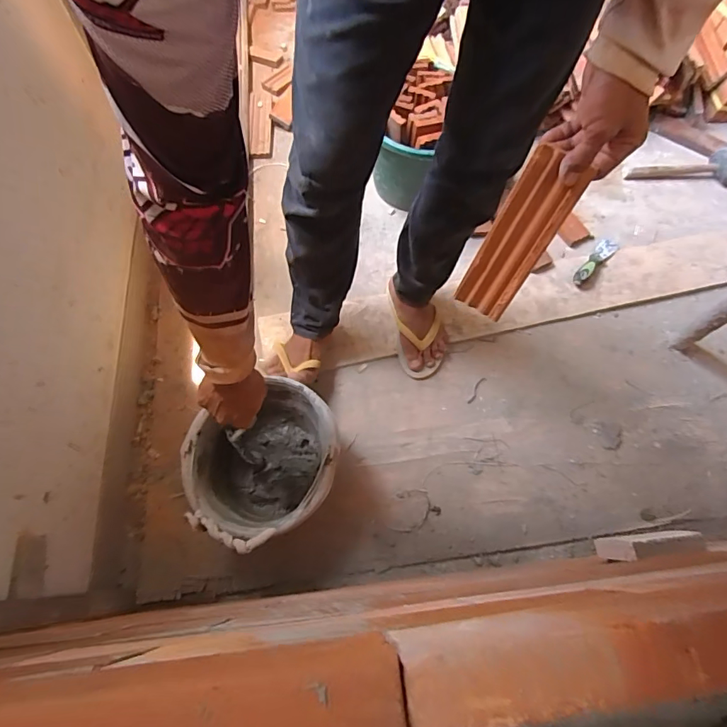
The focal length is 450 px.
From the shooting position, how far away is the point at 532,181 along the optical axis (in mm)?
460

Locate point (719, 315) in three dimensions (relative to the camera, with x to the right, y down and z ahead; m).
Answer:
(0.692, -0.092, 0.871)

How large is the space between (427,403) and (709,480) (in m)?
0.56

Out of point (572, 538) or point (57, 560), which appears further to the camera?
point (572, 538)

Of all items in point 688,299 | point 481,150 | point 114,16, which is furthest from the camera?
point 688,299

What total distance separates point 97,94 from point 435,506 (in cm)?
99.3

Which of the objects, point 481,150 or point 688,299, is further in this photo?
point 688,299

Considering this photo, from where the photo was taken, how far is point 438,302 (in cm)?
103.5

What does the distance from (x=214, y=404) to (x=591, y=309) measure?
2.826 ft

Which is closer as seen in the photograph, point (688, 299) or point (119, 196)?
point (119, 196)

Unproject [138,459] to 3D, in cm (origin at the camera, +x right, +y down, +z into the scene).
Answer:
(-43.4, 18.6, 86.6)

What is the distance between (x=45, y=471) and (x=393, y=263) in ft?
2.60

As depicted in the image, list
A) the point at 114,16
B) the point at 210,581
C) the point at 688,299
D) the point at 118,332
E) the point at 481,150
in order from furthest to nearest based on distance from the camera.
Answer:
the point at 688,299, the point at 118,332, the point at 210,581, the point at 481,150, the point at 114,16

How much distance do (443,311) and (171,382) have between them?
616mm

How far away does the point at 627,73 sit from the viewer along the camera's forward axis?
0.36m

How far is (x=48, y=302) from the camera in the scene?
25.68 inches

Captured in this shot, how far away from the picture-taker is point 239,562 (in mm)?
783

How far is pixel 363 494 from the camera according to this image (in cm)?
84.9

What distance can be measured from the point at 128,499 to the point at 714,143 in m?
1.65

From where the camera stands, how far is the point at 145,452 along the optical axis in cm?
87.4

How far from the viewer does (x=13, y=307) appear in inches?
23.07

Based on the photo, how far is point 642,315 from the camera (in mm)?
1031

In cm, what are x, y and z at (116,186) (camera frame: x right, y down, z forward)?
(-48.2, -34.5, 87.6)
